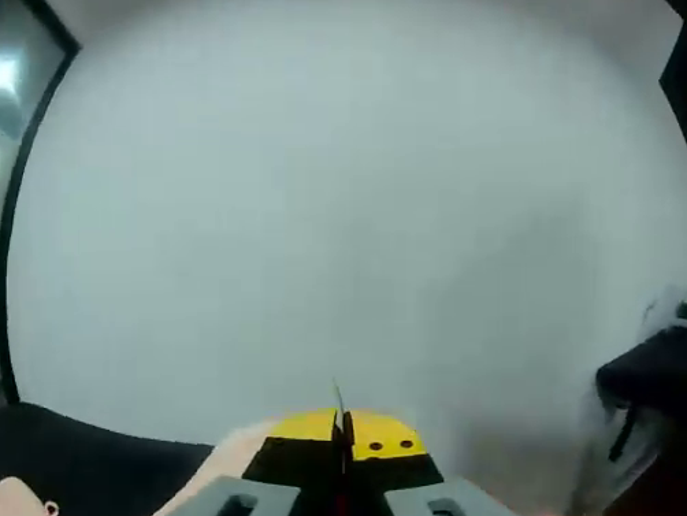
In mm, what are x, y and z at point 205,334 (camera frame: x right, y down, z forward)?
(-275, 149, 515)

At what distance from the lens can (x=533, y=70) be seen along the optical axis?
2.040 ft

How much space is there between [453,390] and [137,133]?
3.251 feet

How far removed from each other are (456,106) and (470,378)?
624 mm

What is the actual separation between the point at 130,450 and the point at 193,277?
1.396 ft

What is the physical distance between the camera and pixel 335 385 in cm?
51.5

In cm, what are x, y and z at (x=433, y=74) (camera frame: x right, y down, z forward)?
(22.3, -47.0, 60.2)

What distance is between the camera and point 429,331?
0.533 metres

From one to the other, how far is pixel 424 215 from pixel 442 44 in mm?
542

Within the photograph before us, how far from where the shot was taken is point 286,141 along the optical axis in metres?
0.572

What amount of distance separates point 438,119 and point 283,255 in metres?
0.456

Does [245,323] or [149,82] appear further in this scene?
[149,82]

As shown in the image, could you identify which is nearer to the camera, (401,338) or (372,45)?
(401,338)

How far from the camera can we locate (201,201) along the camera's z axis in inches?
21.67

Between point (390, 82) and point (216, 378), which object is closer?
point (216, 378)

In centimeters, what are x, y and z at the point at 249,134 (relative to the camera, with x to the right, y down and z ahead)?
(-20.6, -27.3, 57.4)

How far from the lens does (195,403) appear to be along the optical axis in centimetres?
49.4

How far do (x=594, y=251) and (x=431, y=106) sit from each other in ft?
1.883

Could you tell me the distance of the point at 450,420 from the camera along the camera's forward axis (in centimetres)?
51.4

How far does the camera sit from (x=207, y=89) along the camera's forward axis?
1.951 ft

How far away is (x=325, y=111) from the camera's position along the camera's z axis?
22.95 inches
